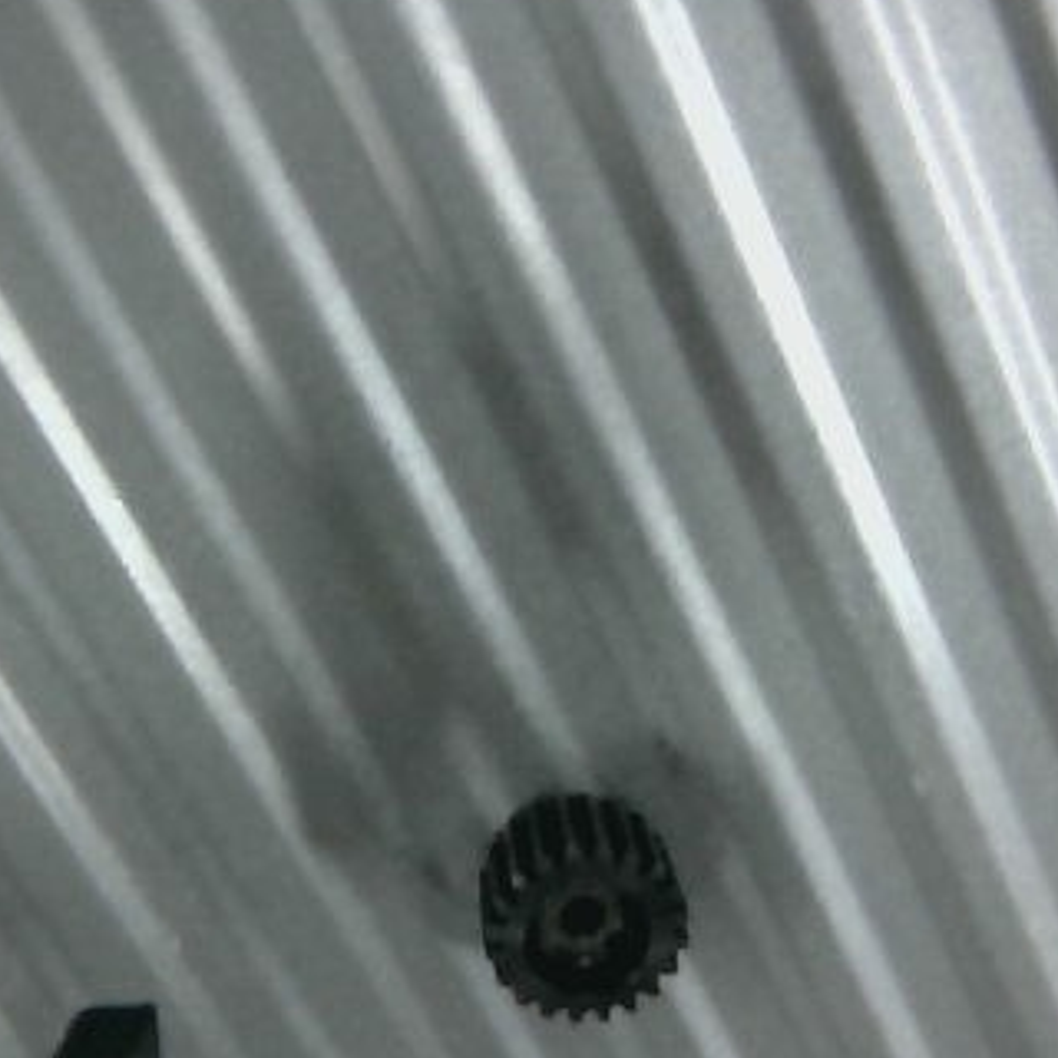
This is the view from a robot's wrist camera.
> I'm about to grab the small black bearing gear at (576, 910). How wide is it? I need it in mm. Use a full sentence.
Side to side, the width of the small black bearing gear at (576, 910) is about 22 mm.
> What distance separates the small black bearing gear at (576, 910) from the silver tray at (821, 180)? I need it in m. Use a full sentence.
Between the small black bearing gear at (576, 910) and the silver tray at (821, 180), the distance is 0.081 m.
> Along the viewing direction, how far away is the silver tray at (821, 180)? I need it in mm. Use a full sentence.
In camera coordinates, the silver tray at (821, 180) has a depth of 152 mm.
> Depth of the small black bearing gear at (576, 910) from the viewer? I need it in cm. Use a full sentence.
The distance from the camera to the small black bearing gear at (576, 910) is 16.6 cm.
